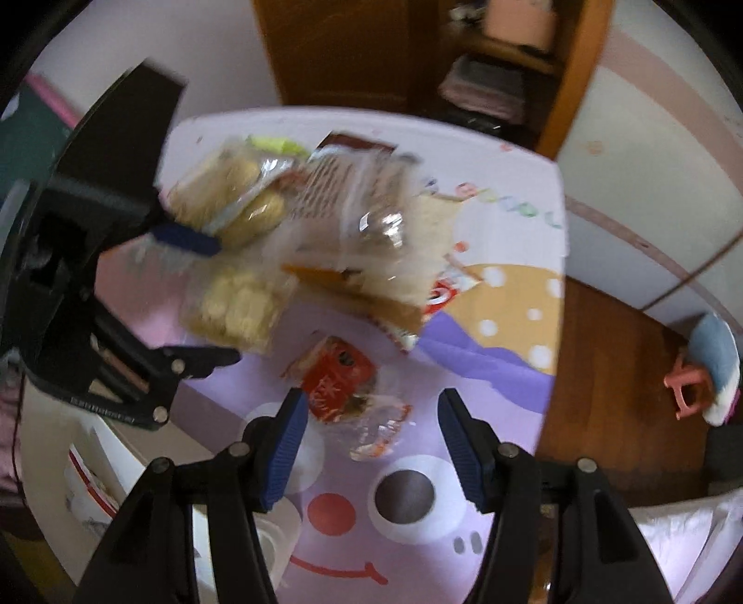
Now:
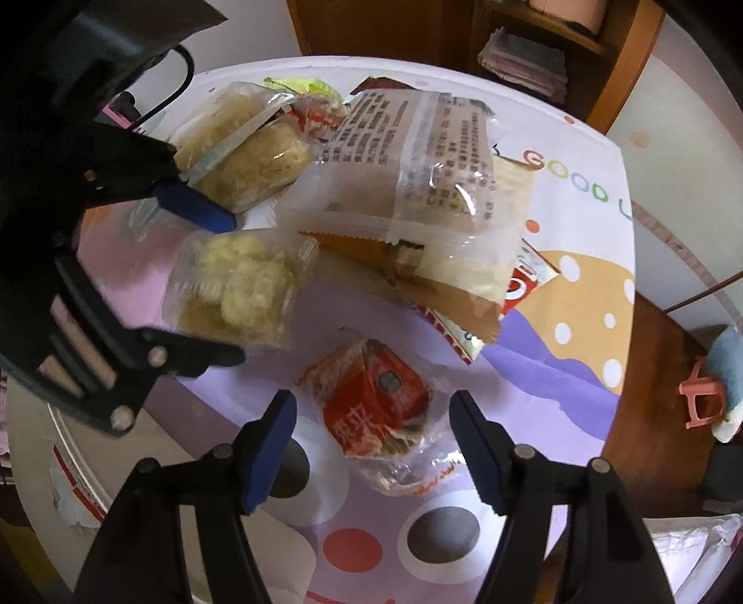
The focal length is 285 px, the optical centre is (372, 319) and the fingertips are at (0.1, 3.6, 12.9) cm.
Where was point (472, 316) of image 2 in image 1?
[402, 318]
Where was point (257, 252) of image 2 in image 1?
[251, 282]
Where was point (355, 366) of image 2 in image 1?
[321, 356]
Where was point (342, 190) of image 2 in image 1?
[305, 237]
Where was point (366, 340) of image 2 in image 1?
[328, 338]
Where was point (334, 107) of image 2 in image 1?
[302, 167]
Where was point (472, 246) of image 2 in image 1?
[398, 268]
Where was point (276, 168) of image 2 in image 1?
[262, 218]
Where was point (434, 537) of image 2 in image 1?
[398, 499]
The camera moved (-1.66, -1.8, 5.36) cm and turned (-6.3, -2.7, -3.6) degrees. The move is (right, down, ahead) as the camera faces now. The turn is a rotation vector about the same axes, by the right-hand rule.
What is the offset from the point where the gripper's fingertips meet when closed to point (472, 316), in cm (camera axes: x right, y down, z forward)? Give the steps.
In image 1: (402, 318)
Lens distortion: small
With the camera's turn undone = (402, 318) rotated by (6.3, 2.7, 3.6) degrees = (417, 289)
Parallax in x = 417 − 472 = -55 px
Pixels from centre = 417 − 372 = 45 px
Depth = (focal length × move right − pixels from centre × move ahead) / parallax = (285 × (-1.66) − 45 × 5.36) / (-55) = (-473.1 − 241.2) / (-55) = -714.3 / (-55) = 13.0 cm
Right of the camera ≈ 4.8 cm
Down from the camera ≈ -0.2 cm
From the fingertips = (right, down, depth) − fingertips = (4.8, -0.2, 13.0) − (0.1, 3.6, 12.9) = (4.7, -3.8, 0.1) cm
Between the fingers? no
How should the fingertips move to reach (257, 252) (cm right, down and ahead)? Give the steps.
In image 1: (251, 282)
Lens distortion: too large to triangulate
Estimated depth ≈ 14.1 cm
Right of the camera ≈ -6.2 cm
Down from the camera ≈ -3.6 cm
From the fingertips = (right, down, depth) − fingertips = (-6.2, -3.6, 14.1) − (0.1, 3.6, 12.9) = (-6.3, -7.2, 1.2) cm
Between the fingers? no
